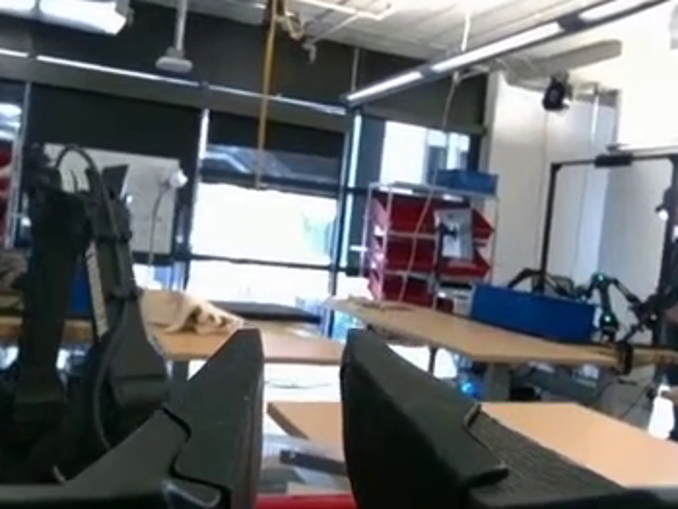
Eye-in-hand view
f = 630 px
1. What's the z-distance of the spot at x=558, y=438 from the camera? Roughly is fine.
The depth is 119 cm.
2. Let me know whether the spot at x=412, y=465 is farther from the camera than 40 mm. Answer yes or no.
Yes.
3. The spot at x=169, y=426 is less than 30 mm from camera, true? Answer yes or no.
No.
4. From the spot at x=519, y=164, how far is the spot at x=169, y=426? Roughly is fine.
Roughly 543 cm in a straight line.
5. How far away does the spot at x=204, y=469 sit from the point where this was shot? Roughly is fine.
About 6 cm from the camera.
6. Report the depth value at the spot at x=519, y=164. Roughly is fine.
526 cm or so.
